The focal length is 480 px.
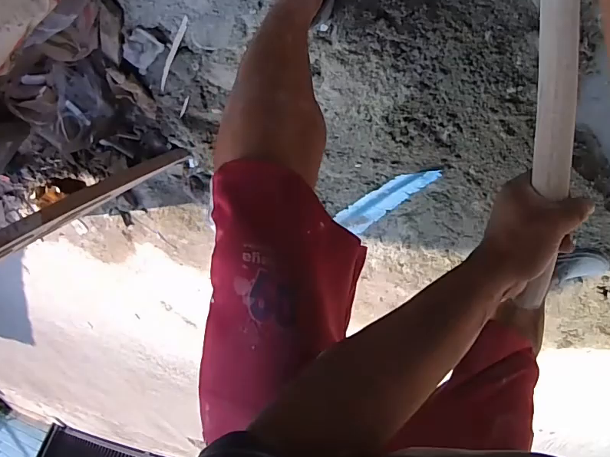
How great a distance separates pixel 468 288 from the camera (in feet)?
1.187

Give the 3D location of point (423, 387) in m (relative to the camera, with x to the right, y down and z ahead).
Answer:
(0.087, 0.128, 0.353)

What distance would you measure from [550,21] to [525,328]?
69.2 cm

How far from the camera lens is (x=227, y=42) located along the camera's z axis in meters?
0.759

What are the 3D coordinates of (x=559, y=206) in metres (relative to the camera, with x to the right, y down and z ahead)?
(0.211, -0.015, 0.356)

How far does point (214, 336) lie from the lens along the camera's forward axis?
435 millimetres

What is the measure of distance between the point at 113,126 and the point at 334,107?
0.617 m

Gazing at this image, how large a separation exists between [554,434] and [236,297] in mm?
2089

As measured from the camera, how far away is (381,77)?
2.681 feet

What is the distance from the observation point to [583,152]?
27.26 inches

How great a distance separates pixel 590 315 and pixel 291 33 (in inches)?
48.45

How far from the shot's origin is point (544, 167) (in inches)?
14.28

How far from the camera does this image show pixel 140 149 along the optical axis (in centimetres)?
124.9

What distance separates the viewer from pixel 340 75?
81.0 centimetres

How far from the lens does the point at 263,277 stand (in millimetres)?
411

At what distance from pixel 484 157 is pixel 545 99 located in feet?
1.809

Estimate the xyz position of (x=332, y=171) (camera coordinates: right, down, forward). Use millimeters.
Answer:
(64, -131, 1092)
